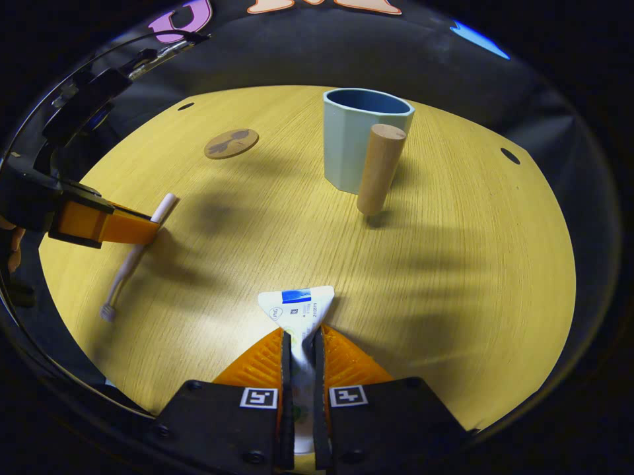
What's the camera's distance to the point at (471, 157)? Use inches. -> 10.2 in
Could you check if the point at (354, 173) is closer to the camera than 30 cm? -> yep
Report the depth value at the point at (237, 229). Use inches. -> 7.3 in
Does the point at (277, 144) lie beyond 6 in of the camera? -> yep
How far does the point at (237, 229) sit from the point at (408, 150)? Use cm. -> 24.9 cm
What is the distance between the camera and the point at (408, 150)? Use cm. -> 25.4 cm
